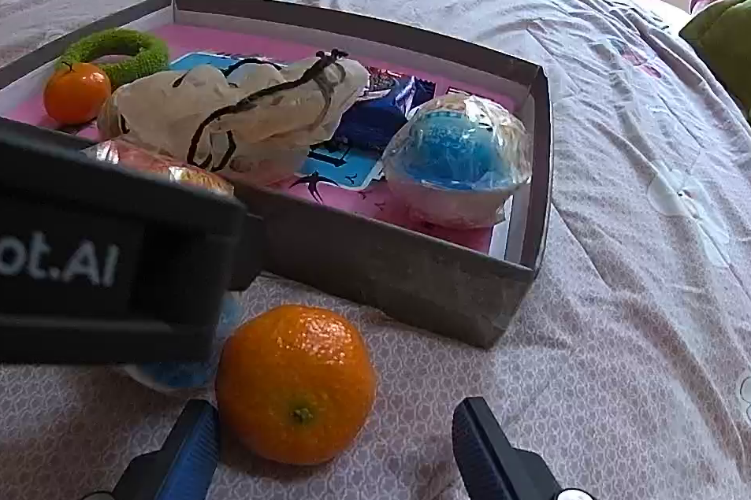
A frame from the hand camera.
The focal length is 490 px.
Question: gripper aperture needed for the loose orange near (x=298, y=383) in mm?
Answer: 38

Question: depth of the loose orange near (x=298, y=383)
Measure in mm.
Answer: 106

